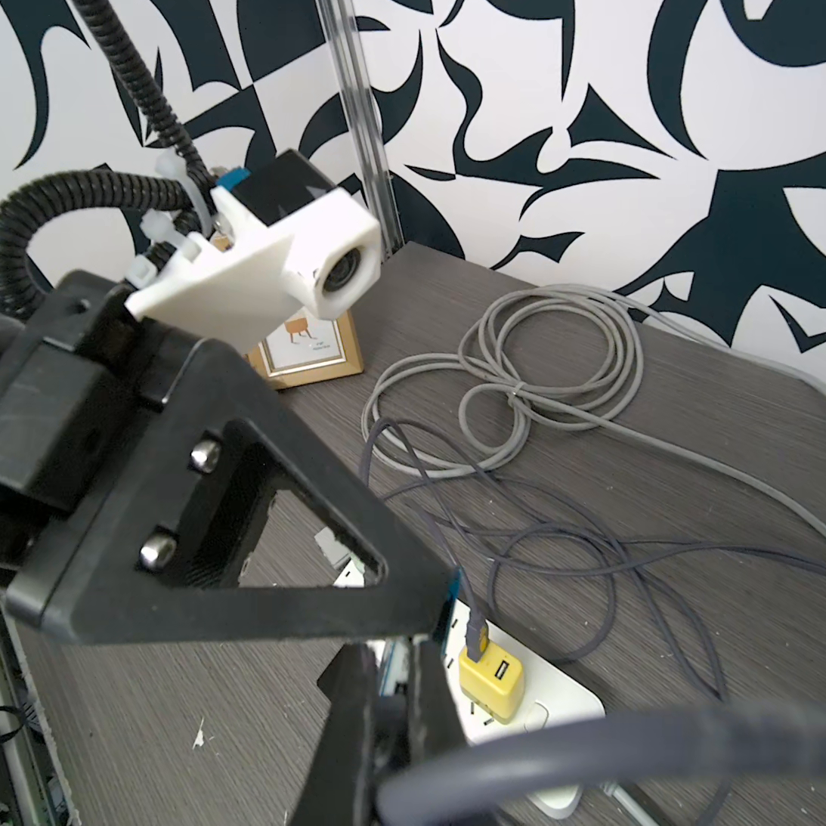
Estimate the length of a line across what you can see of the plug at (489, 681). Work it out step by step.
Actual span ≈ 4.0 cm
Endpoints: (472, 699), (514, 656)
Span in pixels = √((514 - 472)² + (699 - 656)²) = 60 px
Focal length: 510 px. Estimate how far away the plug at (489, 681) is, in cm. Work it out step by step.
Depth = focal length · actual span / span in pixels = 510 · 4.0 / 60 = 34.0 cm
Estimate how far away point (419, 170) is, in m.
0.758
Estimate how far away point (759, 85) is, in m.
0.423
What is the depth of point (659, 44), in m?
0.456
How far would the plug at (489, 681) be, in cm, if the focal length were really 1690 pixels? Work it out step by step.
Depth = focal length · actual span / span in pixels = 1690 · 4.0 / 60 = 112.7 cm
